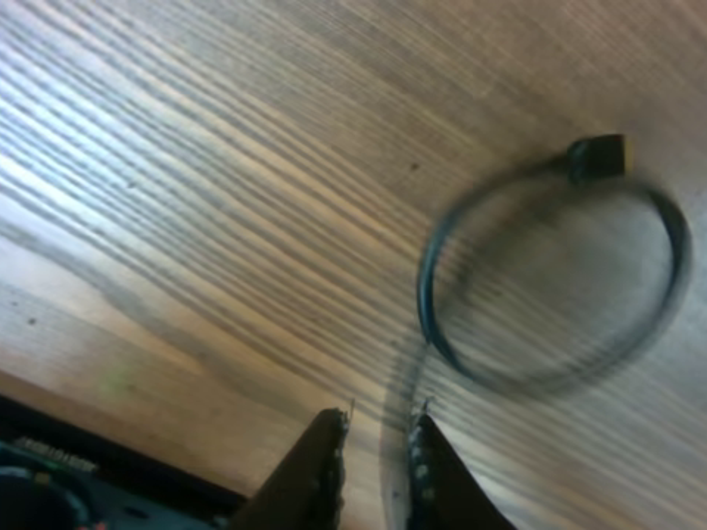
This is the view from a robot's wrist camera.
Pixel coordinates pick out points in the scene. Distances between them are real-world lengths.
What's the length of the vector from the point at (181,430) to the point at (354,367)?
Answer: Approx. 4.7 in.
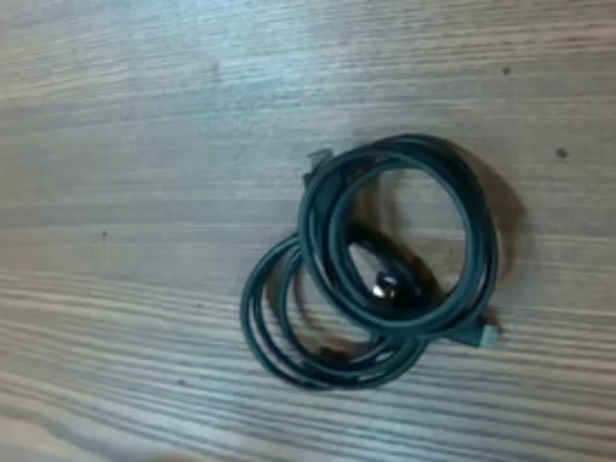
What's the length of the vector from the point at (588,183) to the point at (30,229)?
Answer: Approx. 14.6 in.
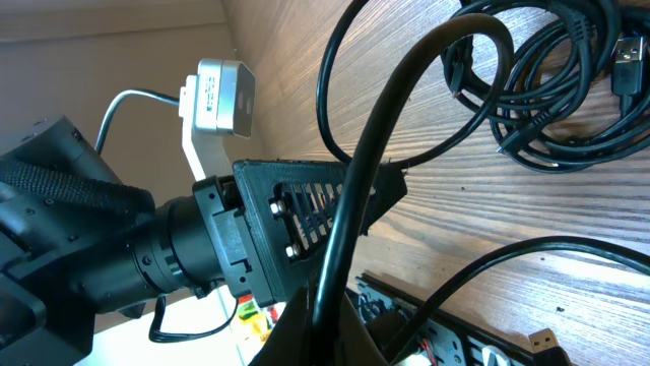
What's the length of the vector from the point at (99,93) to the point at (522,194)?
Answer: Approx. 34.4 in.
